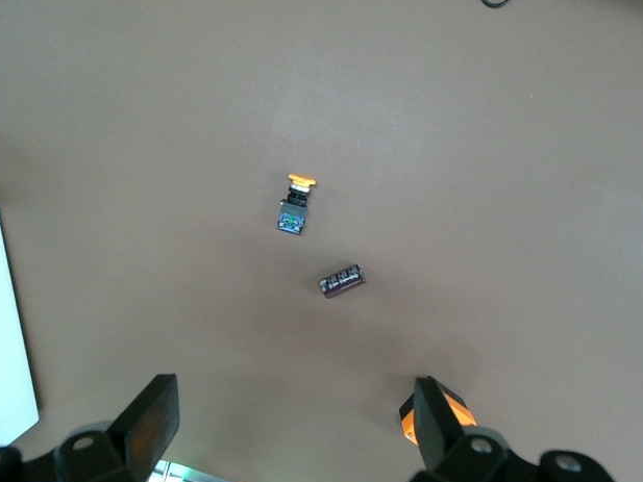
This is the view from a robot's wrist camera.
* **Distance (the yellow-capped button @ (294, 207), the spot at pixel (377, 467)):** 44.2 centimetres.
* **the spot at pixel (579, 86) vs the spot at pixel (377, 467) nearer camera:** The spot at pixel (579, 86).
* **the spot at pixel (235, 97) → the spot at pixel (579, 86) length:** 47.4 centimetres.
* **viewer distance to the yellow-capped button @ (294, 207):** 56.1 centimetres.
